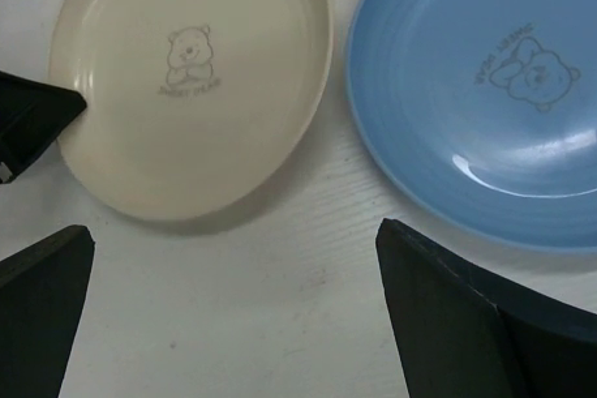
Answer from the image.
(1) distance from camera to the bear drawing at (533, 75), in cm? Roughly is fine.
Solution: about 27 centimetres
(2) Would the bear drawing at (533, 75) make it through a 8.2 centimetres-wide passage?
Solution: yes
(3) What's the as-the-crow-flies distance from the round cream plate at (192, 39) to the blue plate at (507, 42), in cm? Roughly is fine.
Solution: about 19 centimetres
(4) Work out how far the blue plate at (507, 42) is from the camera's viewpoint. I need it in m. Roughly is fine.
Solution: about 0.28 metres
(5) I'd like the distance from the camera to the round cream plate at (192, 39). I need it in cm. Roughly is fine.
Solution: about 34 centimetres
